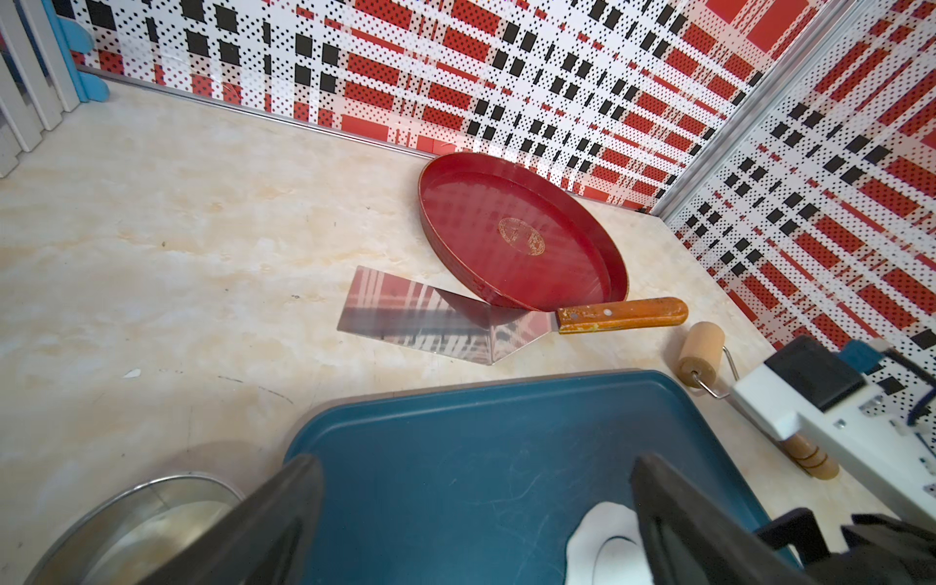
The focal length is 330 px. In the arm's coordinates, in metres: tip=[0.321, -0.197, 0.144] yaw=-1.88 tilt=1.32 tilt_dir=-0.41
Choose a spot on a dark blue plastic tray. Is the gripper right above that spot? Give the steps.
Dark blue plastic tray: at (466, 478)
Going straight down, the gripper lands at: (383, 563)
Offset right in the image ≈ 0.046 m
Offset up in the image ≈ 0.044 m
Image right, in the arm's axes = (cos(yaw), sin(yaw)) = (cos(-1.88), sin(-1.88)) = (-0.304, -0.953)
Image up, in the arm's axes = (-sin(yaw), cos(yaw)) = (0.953, -0.304)
Move = offset right × image right + offset up × image up = 0.046 × (-0.304, -0.953) + 0.044 × (0.953, -0.304) = (0.028, -0.057) m
New position = tip + move = (0.321, -0.197) + (0.028, -0.057) = (0.349, -0.254) m
Distance to move = √(0.028² + (-0.057)²) = 0.064 m
Lined up (within 0.02 m)? 0.064 ≥ 0.02, so no
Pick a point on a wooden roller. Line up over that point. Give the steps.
Wooden roller: at (700, 356)
Going straight down, the gripper lands at: (383, 563)
Offset right in the image ≈ 0.312 m
Offset up in the image ≈ 0.189 m
Image right, in the arm's axes = (cos(yaw), sin(yaw)) = (cos(-1.88), sin(-1.88)) = (-0.304, -0.953)
Image up, in the arm's axes = (-sin(yaw), cos(yaw)) = (0.953, -0.304)
Move = offset right × image right + offset up × image up = 0.312 × (-0.304, -0.953) + 0.189 × (0.953, -0.304) = (0.085, -0.355) m
New position = tip + move = (0.321, -0.197) + (0.085, -0.355) = (0.406, -0.552) m
Distance to move = √(0.085² + (-0.355)²) = 0.365 m
Lined up before moving (within 0.02 m)? 0.365 ≥ 0.02, so no
